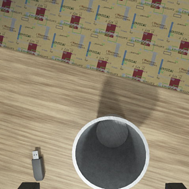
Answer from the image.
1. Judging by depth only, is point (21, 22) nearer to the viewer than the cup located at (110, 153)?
no
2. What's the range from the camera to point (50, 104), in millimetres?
294 millimetres
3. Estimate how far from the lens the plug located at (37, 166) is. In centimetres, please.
28.9 centimetres
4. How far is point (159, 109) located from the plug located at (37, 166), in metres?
0.195 metres
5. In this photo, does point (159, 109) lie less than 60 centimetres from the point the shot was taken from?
yes
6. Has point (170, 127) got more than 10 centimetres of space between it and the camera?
yes
